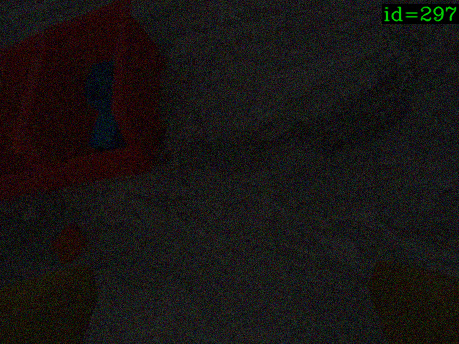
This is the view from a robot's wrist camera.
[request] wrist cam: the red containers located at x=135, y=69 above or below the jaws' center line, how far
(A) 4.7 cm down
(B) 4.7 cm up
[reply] B
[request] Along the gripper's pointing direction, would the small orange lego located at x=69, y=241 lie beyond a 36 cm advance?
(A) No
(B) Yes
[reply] A
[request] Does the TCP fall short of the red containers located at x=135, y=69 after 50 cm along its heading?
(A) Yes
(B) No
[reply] B
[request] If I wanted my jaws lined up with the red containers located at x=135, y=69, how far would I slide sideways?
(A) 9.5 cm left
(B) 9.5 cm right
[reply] A
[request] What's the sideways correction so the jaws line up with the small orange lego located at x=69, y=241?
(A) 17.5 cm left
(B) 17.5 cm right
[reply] A
